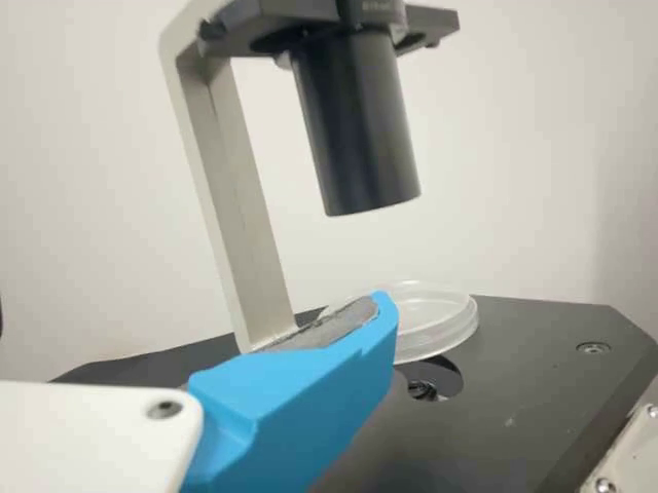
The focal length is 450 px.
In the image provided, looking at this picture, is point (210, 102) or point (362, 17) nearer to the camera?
point (362, 17)

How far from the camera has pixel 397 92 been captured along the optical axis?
19.6 cm

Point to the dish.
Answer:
(428, 313)

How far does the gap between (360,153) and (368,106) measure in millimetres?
20

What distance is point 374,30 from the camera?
187 millimetres

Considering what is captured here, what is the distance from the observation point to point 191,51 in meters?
0.284

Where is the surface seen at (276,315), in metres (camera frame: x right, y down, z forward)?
(-0.041, 0.053, 0.337)

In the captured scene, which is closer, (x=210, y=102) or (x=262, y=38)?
(x=262, y=38)

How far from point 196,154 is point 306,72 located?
0.141m

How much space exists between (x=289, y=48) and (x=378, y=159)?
6.0 centimetres

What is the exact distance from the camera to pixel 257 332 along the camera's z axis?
1.081ft

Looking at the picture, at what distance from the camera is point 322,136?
195mm

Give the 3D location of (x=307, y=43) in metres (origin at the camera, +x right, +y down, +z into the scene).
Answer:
(-0.009, -0.084, 0.187)

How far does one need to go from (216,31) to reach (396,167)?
3.46 inches

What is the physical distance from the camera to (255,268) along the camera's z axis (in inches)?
12.87

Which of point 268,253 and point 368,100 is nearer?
point 368,100

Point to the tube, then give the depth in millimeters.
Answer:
(357,114), 188 millimeters

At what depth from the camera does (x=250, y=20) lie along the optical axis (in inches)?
6.07

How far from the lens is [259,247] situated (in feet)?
1.076
